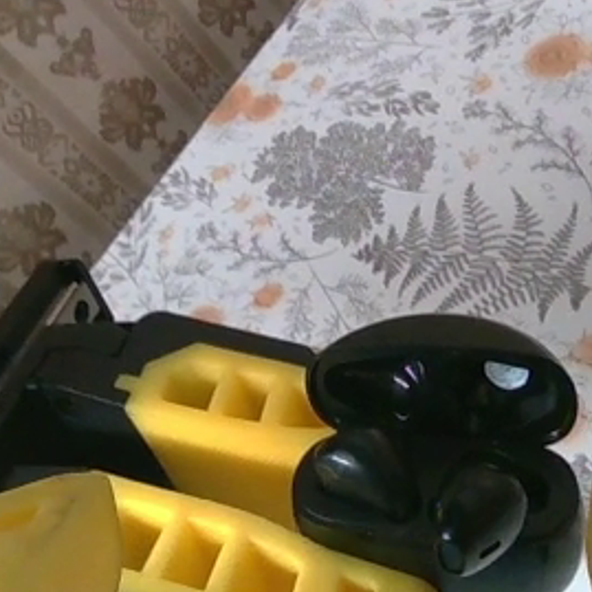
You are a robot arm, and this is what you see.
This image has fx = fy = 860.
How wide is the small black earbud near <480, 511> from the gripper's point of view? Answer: Looks like 1.2 centimeters.
